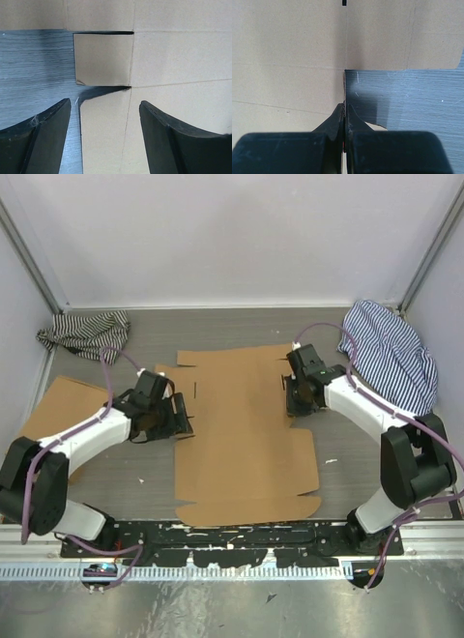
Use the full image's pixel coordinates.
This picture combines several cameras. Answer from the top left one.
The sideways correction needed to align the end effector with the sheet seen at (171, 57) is 8.2cm to the right.
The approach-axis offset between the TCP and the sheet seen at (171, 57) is 6.6cm.
